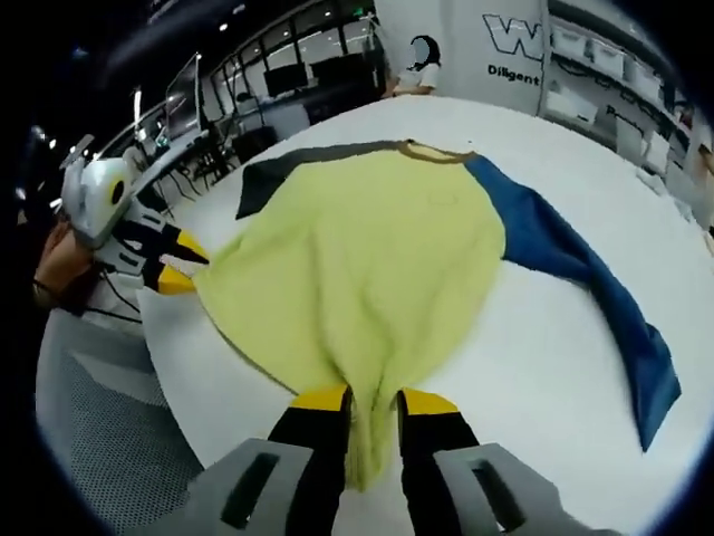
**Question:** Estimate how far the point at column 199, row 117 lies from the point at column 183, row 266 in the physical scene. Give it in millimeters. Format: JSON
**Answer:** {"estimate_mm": 428}

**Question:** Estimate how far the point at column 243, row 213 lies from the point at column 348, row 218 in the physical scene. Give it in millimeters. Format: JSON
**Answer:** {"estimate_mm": 183}

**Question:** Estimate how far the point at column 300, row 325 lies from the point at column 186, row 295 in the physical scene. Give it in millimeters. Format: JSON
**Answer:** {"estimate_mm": 182}

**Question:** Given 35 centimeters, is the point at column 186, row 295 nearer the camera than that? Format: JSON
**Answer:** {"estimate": true}

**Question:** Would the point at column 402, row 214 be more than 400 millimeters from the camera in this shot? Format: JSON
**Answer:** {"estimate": false}

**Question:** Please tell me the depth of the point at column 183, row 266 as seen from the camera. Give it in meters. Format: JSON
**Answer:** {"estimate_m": 0.264}

